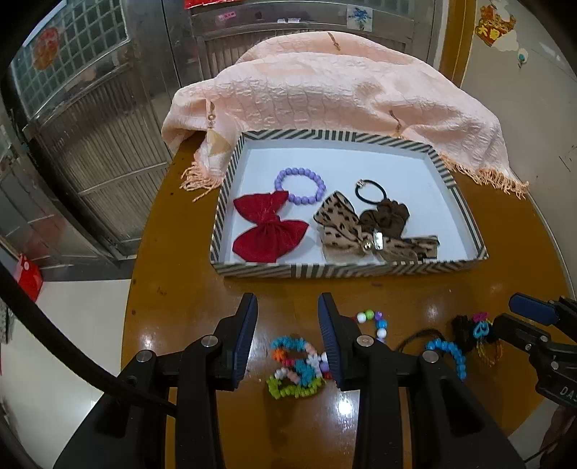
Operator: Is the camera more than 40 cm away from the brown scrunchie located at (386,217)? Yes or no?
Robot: No
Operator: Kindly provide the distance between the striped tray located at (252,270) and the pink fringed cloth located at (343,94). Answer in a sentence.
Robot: From the striped tray located at (252,270) to the pink fringed cloth located at (343,94) it is 31.2 cm.
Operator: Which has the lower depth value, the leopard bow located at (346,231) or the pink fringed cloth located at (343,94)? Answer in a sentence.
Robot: The leopard bow located at (346,231) and the pink fringed cloth located at (343,94) differ in depth, and the closer of them is the leopard bow.
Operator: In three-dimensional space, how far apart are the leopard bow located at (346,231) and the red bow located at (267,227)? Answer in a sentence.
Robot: Taking depth into account, the leopard bow located at (346,231) and the red bow located at (267,227) are 8.4 cm apart.
